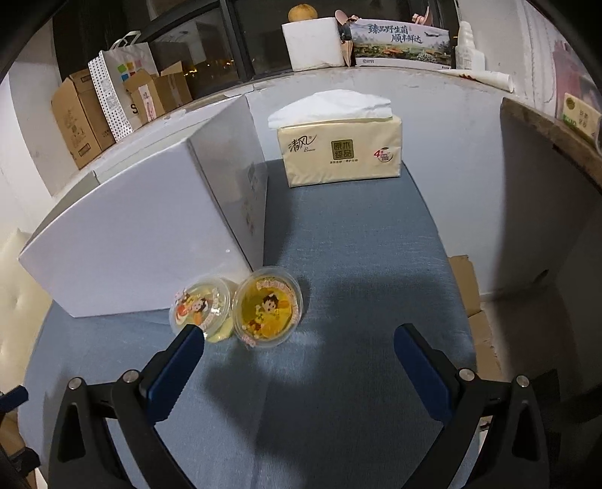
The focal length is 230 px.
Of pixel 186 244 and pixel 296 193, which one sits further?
pixel 296 193

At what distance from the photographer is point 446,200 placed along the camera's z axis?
41.3cm

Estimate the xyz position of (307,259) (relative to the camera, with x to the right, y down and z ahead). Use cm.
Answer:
(0.8, -0.1, 18.5)

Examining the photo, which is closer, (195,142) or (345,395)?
(195,142)

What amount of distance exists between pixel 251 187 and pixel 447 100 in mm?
373

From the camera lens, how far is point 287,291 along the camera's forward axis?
0.452 feet

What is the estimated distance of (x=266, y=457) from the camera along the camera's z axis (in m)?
0.092

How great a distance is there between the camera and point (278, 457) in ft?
0.300

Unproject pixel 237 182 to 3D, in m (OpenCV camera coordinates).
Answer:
(-0.042, -0.054, 0.151)

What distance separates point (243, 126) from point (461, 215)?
498 mm

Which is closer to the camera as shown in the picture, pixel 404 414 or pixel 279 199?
pixel 404 414

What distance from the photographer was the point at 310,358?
131 millimetres

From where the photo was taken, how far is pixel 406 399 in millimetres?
101

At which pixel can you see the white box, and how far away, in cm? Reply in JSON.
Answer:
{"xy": [143, 233], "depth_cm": 11.5}

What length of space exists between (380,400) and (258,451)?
0.074 metres

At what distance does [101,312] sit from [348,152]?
1.052 feet

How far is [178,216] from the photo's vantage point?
11.0 cm

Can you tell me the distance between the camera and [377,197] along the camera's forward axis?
0.733 ft
